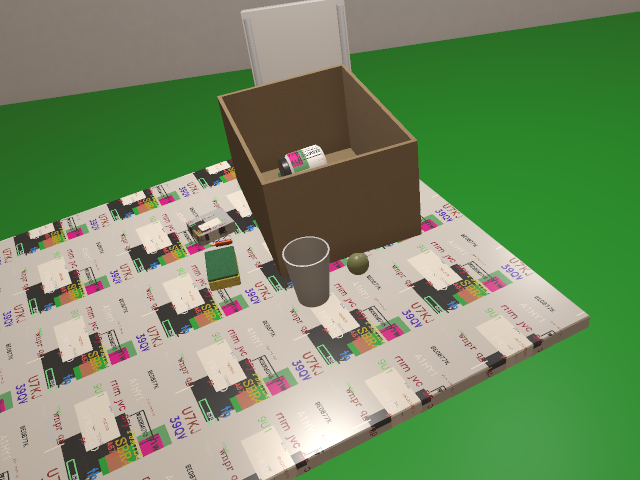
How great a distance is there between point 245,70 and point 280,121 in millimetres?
2941

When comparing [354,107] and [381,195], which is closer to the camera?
[381,195]

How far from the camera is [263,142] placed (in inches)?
63.58

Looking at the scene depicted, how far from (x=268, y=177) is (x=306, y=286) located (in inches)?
18.90

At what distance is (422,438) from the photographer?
6.837 ft

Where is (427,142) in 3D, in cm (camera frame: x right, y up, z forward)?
(53.7, 48.7, 342.9)

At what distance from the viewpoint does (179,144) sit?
3734 millimetres

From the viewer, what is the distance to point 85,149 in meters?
3.82

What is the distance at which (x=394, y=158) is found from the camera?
1274 mm

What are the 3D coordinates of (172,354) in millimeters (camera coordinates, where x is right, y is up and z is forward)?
(-262, -204, 1222)

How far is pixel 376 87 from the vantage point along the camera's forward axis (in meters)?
3.98

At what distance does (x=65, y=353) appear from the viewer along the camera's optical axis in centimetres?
125.8

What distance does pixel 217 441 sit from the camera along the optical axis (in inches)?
41.86

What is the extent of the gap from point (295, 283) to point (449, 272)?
296 millimetres

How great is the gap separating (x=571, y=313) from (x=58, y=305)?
97.1 centimetres

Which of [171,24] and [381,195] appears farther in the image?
[171,24]

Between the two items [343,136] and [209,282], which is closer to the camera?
[209,282]
